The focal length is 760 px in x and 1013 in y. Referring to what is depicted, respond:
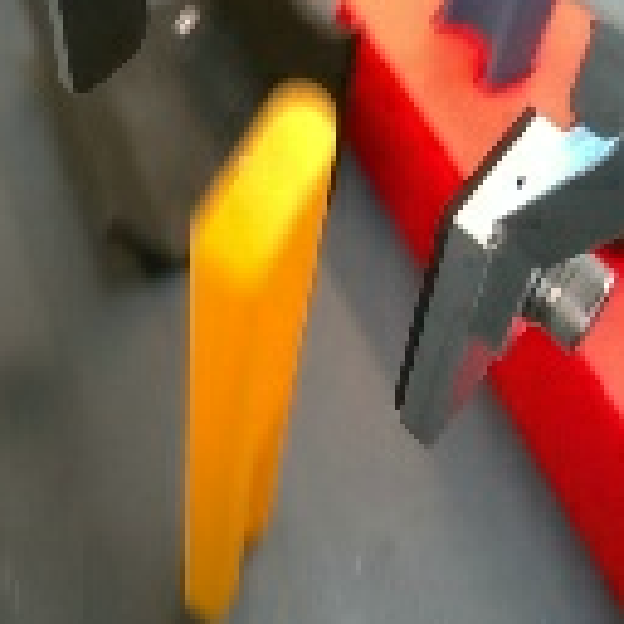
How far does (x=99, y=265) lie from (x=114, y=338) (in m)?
0.029

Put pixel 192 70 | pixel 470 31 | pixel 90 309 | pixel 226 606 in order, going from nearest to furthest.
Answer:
pixel 226 606, pixel 90 309, pixel 470 31, pixel 192 70

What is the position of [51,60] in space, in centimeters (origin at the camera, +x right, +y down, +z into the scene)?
(-11.2, -8.1, 31.8)

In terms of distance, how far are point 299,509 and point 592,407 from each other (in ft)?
0.343

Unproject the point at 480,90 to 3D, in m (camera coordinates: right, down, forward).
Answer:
(0.067, -0.067, 0.321)

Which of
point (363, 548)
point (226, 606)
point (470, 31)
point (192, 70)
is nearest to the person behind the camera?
point (226, 606)

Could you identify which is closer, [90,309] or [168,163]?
[90,309]

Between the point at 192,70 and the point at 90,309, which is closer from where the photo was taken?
the point at 90,309

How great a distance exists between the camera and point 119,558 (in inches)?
10.41

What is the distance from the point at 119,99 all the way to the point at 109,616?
18.4cm

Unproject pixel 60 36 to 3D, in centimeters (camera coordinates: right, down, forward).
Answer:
(-5.4, -4.4, 15.8)

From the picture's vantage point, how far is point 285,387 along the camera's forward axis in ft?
0.679

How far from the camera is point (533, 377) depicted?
0.966 feet

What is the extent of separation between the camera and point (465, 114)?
314 millimetres

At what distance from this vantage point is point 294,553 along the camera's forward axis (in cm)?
27.6

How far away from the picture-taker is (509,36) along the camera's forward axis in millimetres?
309

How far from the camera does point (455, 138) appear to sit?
0.307 m

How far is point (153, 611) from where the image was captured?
0.258 m

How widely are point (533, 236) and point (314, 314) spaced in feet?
0.707

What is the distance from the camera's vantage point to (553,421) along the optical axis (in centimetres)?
29.1

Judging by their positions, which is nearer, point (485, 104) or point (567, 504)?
point (567, 504)

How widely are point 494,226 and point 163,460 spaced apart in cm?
19.8

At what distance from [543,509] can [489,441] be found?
0.089ft
